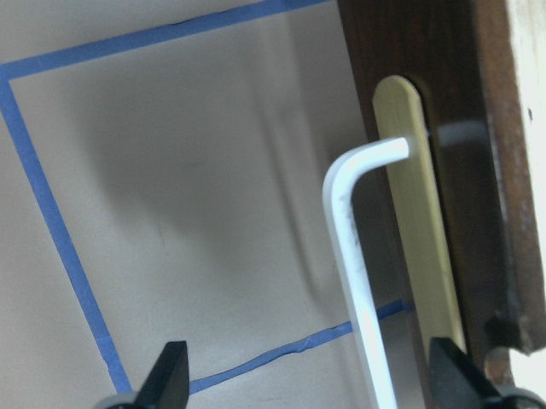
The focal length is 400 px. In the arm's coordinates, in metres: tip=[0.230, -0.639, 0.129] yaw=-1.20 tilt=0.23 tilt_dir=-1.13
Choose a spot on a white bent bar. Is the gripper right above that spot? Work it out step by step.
White bent bar: at (370, 157)
Spot straight below the gripper: (251, 267)
Error right in the picture ≈ 0.019 m
Error up in the picture ≈ 0.076 m
Picture right, in the arm's axes = (cos(yaw), sin(yaw)) = (cos(-1.20), sin(-1.20)) = (0.362, -0.932)
Picture up, in the arm's axes = (-sin(yaw), cos(yaw)) = (0.932, 0.362)
Move = error right × picture right + error up × picture up = 0.019 × (0.362, -0.932) + 0.076 × (0.932, 0.362) = (0.078, 0.010) m
Target = tip + move = (0.230, -0.639) + (0.078, 0.010) = (0.308, -0.629) m
Distance to move = √(0.078² + 0.010²) = 0.079 m
Lined up (within 0.02 m)? 0.079 ≥ 0.02, so no
